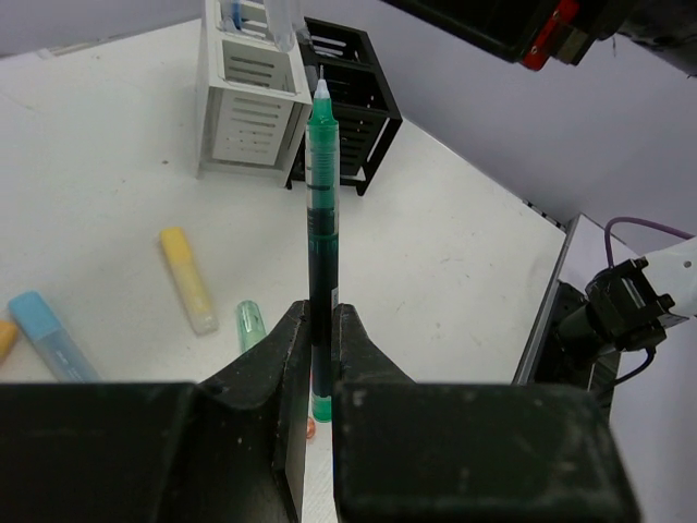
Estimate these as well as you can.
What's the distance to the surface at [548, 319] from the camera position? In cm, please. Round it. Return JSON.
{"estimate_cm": 56}

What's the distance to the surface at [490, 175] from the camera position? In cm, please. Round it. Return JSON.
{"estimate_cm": 78}

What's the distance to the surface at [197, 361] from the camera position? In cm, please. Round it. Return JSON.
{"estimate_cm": 39}

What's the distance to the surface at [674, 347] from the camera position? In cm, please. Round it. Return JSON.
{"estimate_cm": 63}

